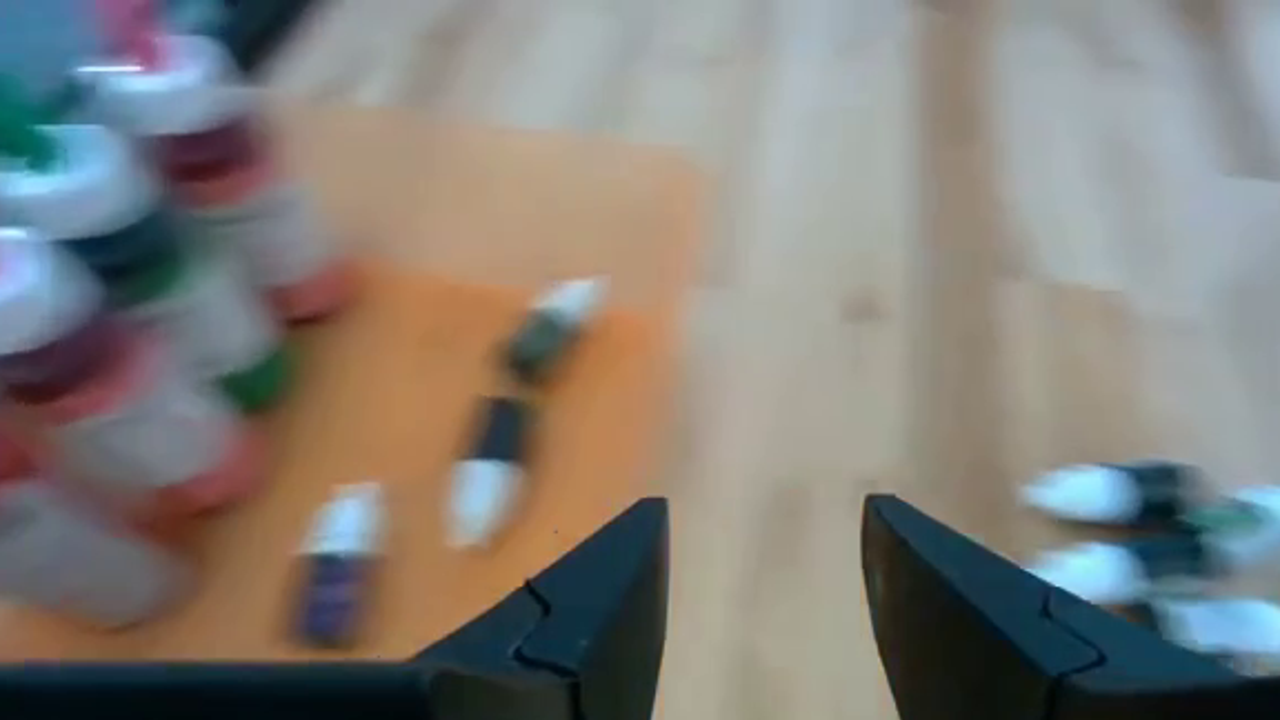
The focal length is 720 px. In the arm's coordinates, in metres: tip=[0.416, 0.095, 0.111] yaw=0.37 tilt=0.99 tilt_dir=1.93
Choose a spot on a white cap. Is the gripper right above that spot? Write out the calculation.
White cap: pixel (45, 292)
Spot straight below the gripper: (740, 716)
Offset right in the image ≈ -0.158 m
Offset up in the image ≈ 0.066 m
Image right, in the arm's axes = (cos(yaw), sin(yaw)) = (cos(0.37), sin(0.37)) = (0.932, 0.362)
Image up, in the arm's axes = (-sin(yaw), cos(yaw)) = (-0.362, 0.932)
Move = offset right * image right + offset up * image up = -0.158 * (0.932, 0.362) + 0.066 * (-0.362, 0.932) = (-0.171, 0.004) m
Goal = tip + move = (0.416, 0.095) + (-0.171, 0.004) = (0.245, 0.099) m
Distance to move = sqrt((-0.171)^2 + 0.004^2) = 0.171 m
Lined up (within 0.02 m)? 0.171 >= 0.02, so no
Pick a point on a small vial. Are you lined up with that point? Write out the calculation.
Small vial: pixel (178, 101)
Spot straight below the gripper: (740, 716)
Offset right in the image ≈ -0.153 m
Offset up in the image ≈ 0.133 m
Image right, in the arm's axes = (cos(yaw), sin(yaw)) = (cos(0.37), sin(0.37)) = (0.932, 0.362)
Image up, in the arm's axes = (-sin(yaw), cos(yaw)) = (-0.362, 0.932)
Move = offset right * image right + offset up * image up = -0.153 * (0.932, 0.362) + 0.133 * (-0.362, 0.932) = (-0.191, 0.069) m
Goal = tip + move = (0.416, 0.095) + (-0.191, 0.069) = (0.225, 0.164) m
Distance to move = sqrt((-0.191)^2 + 0.069^2) = 0.203 m
Lined up (within 0.02 m)? 0.203 >= 0.02, so no
